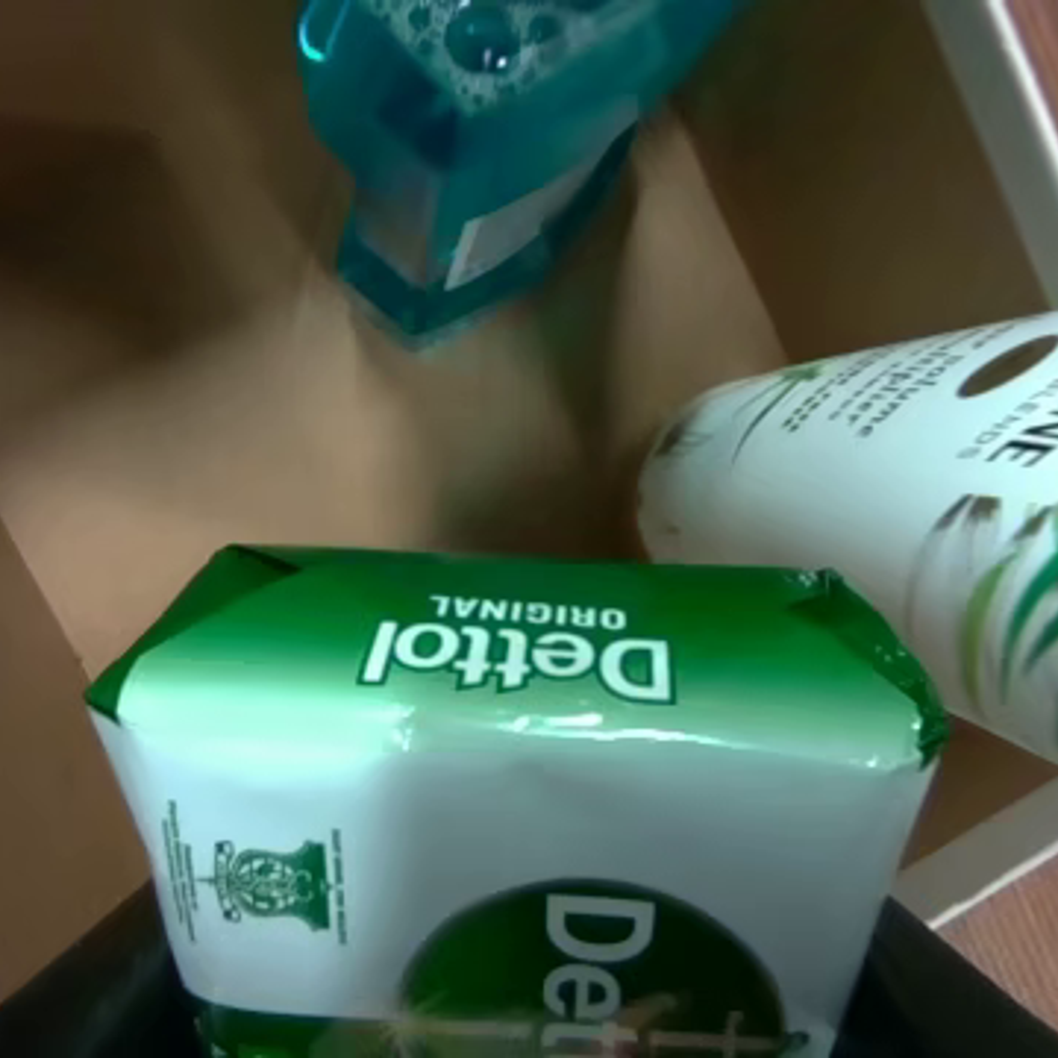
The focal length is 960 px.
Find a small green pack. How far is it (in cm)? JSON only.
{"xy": [527, 789], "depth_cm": 5.7}
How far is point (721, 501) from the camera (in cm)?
15.1
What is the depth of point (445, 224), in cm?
15.0
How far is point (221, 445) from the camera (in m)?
0.21
